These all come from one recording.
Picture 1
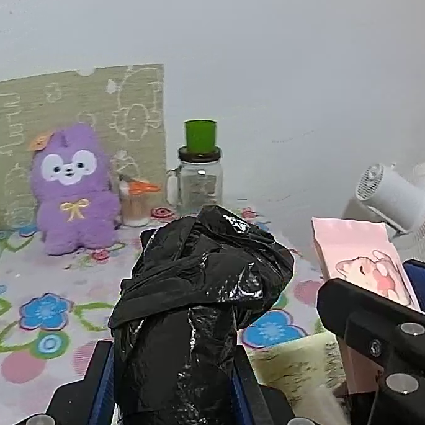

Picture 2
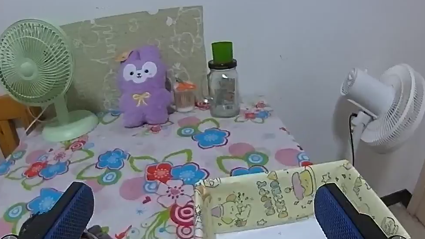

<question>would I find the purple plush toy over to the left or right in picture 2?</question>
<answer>left</answer>
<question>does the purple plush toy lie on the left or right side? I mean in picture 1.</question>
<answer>left</answer>
